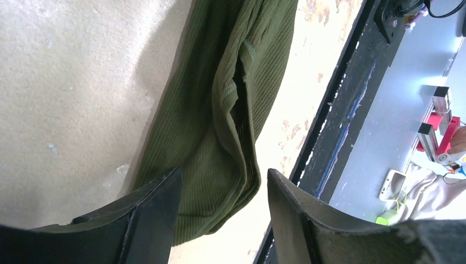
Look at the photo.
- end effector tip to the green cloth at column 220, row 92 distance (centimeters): 5
